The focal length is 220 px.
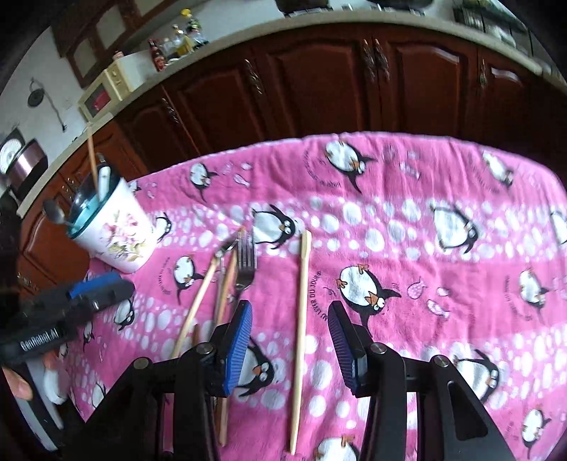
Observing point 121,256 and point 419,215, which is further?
point 121,256

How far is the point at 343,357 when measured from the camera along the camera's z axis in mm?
85

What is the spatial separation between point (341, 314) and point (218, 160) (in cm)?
25.1

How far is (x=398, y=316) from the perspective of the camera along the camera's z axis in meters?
0.151

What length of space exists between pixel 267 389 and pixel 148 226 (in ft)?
0.906

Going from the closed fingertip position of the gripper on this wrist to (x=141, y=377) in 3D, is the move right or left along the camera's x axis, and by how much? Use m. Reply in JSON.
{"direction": "left", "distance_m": 0.055}

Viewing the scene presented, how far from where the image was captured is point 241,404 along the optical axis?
142 mm

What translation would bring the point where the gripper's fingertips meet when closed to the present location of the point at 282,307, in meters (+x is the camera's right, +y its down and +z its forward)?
(-0.003, 0.011, 0.054)

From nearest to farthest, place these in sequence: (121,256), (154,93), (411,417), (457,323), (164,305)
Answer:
(411,417), (457,323), (164,305), (121,256), (154,93)

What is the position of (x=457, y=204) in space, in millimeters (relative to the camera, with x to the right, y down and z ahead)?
(175, -49, 168)

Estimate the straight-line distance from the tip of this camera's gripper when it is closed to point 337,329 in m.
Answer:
0.038

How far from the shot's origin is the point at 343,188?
0.706ft

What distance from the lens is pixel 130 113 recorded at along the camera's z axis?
70.3cm

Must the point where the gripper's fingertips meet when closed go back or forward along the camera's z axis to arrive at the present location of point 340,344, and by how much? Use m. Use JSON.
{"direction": "back", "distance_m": 0.036}

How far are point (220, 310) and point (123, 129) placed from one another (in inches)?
47.37

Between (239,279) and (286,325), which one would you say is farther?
(239,279)

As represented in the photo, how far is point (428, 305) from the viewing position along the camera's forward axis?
0.482 feet

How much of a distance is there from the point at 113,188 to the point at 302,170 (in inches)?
9.29

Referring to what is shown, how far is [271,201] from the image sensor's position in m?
0.243

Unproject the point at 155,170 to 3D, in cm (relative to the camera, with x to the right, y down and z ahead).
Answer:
(-73.8, -46.6, 102.5)

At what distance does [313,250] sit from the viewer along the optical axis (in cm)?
20.6

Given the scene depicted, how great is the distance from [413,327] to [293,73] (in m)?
0.786

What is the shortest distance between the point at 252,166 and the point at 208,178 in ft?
0.221

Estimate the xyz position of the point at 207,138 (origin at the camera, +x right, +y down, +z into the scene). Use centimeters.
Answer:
(-34.9, -50.5, 83.9)

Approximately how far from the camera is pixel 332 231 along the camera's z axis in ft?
0.687

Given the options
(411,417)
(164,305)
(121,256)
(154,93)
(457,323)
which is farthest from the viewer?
(154,93)
